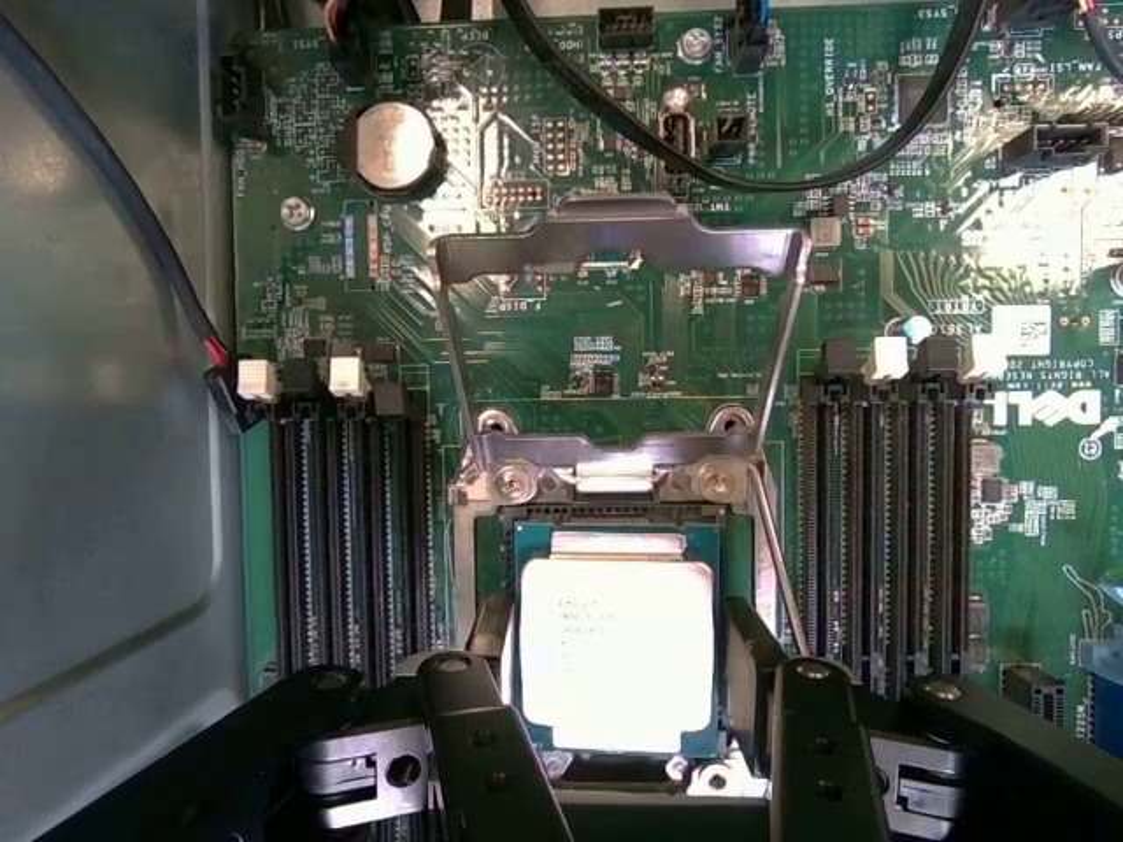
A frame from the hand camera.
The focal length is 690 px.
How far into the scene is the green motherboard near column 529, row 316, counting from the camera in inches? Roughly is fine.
6 inches

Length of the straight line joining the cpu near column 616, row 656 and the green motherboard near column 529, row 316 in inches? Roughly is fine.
3 inches

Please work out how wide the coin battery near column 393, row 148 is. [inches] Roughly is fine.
1 inch

